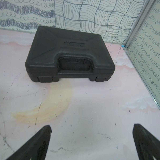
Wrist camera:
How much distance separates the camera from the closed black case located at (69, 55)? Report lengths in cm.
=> approximately 26.0cm
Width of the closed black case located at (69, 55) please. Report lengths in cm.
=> approximately 23.3cm
